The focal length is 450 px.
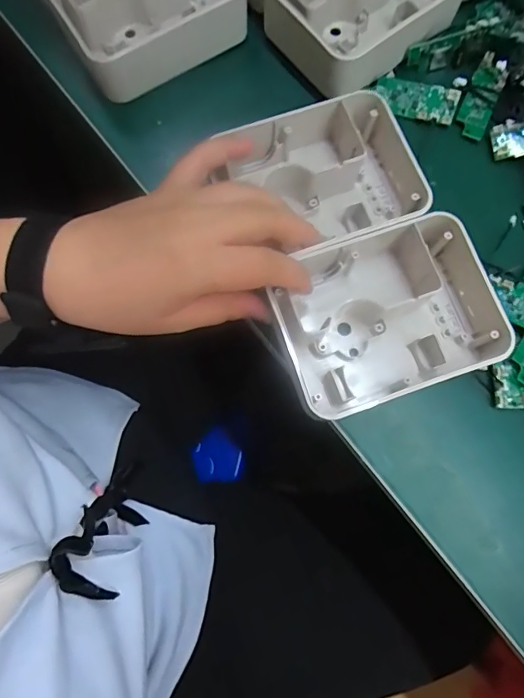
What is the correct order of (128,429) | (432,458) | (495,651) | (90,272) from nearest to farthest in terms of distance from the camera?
1. (90,272)
2. (432,458)
3. (128,429)
4. (495,651)

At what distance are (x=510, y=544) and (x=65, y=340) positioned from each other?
12.32 inches

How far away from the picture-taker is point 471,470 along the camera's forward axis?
28.0cm

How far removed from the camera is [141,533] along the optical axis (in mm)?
332

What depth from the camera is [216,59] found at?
1.140 ft

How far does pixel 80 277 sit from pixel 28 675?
183 mm

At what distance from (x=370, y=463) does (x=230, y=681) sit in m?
0.31

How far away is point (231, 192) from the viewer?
0.814 feet

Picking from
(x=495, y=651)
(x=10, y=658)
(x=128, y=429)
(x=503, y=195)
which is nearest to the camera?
(x=10, y=658)

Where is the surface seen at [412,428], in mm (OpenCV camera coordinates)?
(95, 51, 283)

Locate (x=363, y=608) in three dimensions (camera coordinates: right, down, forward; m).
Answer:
(0.104, 0.265, 0.456)

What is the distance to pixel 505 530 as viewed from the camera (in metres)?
0.28

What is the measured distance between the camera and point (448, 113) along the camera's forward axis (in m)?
0.33

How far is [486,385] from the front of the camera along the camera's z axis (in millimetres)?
290

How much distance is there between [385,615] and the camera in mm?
447

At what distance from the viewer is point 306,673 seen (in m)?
0.43

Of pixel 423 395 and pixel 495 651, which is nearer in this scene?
pixel 423 395

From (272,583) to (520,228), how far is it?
415 millimetres

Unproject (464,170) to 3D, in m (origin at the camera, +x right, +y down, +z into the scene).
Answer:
(0.148, -0.131, 0.326)

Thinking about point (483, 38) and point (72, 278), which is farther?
point (483, 38)

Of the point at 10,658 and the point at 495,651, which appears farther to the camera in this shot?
the point at 495,651

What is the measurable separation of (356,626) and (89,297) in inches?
16.35

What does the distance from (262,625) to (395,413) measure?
31.3 centimetres
